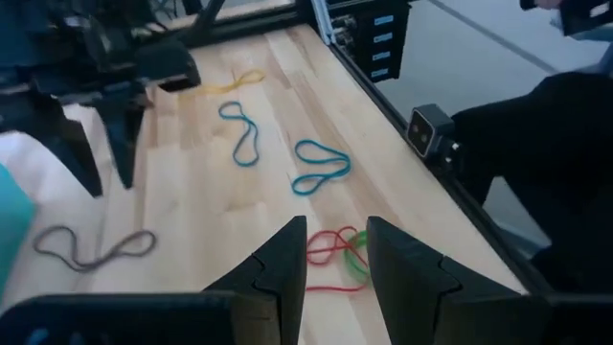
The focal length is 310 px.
- Compared with the jaws, is the mint-green bin near <15, 204> on the left or the right?
= left
- find the forward offset of the mint-green bin near <15, 204> from the fingertips along the approach axis
(in cm)
= 20.2
